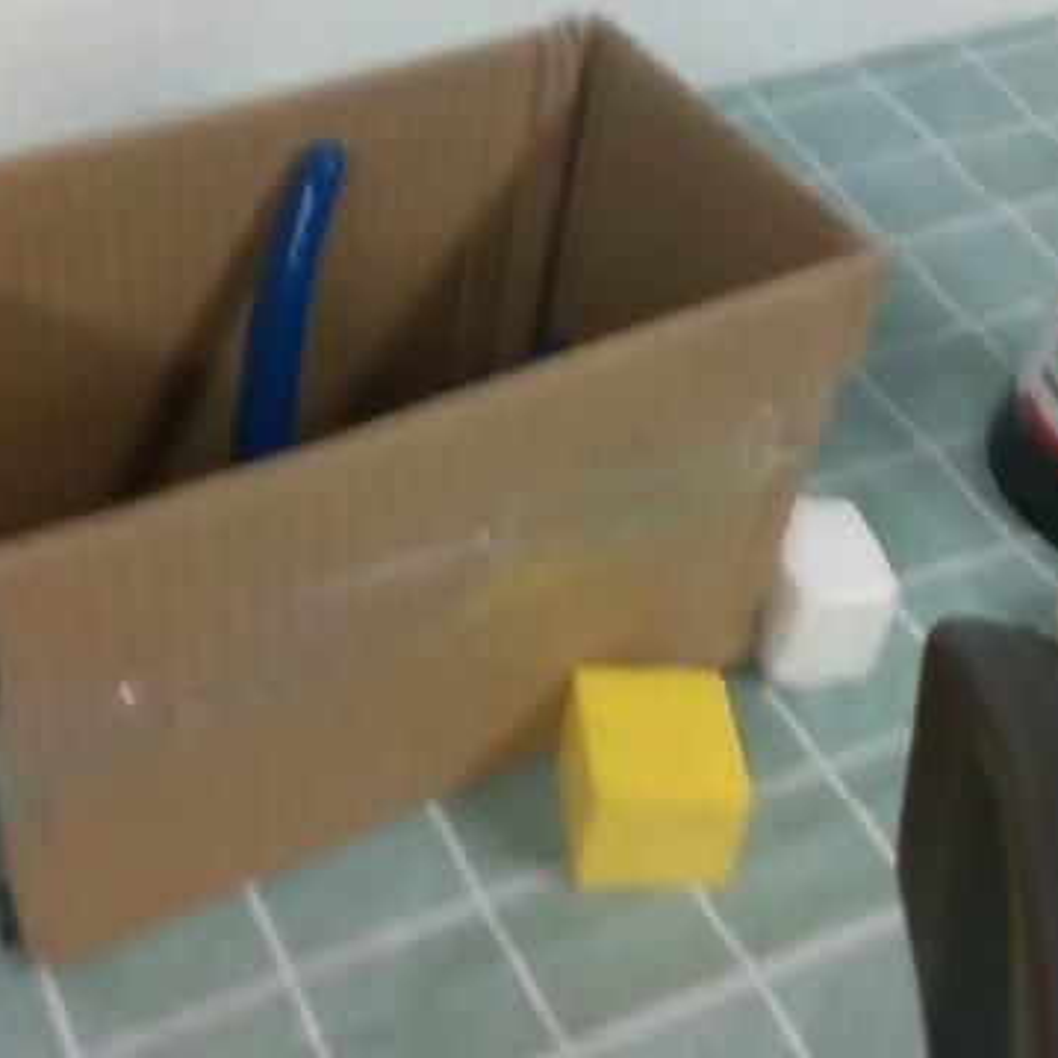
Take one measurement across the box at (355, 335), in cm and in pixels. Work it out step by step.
Physical size ~ 16.7 cm
Endpoints: (296, 91), (464, 781)
Size in pixels = sqrt((464 - 296)**2 + (781 - 91)**2) = 710 px
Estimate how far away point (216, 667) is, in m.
0.344
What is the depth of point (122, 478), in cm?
45.2
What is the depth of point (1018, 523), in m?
0.511
